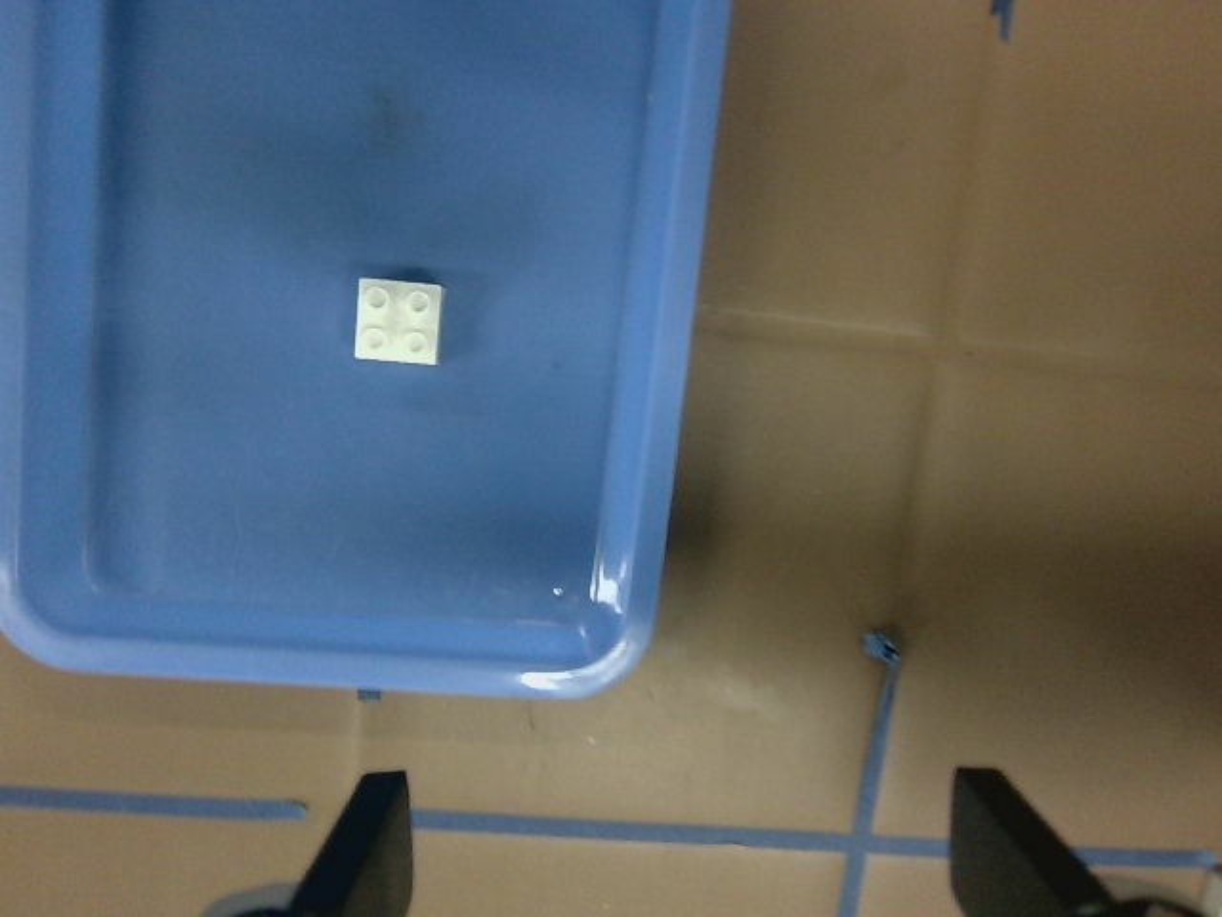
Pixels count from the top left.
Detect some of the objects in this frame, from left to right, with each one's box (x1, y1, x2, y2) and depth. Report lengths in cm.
1. blue plastic tray: [0, 0, 727, 695], 37.1 cm
2. white toy brick: [353, 279, 445, 365], 35.3 cm

